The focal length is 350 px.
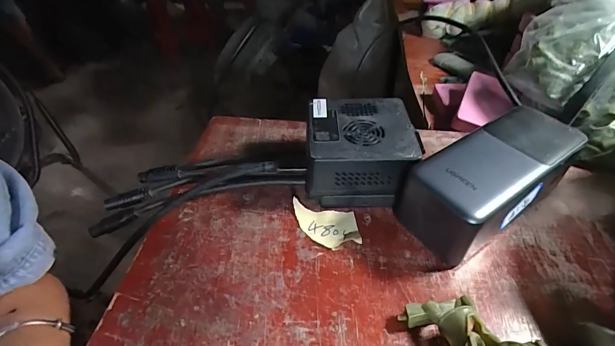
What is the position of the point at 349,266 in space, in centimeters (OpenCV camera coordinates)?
(2.7, 6.1, 22.6)

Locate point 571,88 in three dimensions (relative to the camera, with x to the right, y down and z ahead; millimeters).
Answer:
(215, -69, 282)

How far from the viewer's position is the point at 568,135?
0.783 ft

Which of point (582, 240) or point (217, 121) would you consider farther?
point (217, 121)

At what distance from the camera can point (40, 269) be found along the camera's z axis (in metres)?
0.246

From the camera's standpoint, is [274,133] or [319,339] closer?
[319,339]

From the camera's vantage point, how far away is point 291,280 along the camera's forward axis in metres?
0.219

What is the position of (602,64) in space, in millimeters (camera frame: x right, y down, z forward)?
(223, -82, 262)

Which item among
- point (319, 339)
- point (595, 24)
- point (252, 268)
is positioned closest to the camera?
point (319, 339)

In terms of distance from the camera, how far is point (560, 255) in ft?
0.752

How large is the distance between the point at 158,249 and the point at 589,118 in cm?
33.9

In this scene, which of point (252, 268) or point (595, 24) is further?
point (595, 24)

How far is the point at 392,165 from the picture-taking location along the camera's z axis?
0.759ft

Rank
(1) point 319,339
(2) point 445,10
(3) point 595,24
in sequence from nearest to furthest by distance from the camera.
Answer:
(1) point 319,339
(3) point 595,24
(2) point 445,10

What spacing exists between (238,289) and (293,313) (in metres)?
0.038

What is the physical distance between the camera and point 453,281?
218mm

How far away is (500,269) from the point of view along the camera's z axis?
222 mm

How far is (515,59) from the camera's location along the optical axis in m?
0.324

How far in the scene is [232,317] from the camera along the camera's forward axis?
7.93 inches

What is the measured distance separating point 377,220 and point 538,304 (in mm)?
107

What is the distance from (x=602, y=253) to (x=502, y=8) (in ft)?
1.269

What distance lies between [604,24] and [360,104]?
0.684 feet

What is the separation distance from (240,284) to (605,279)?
0.749ft
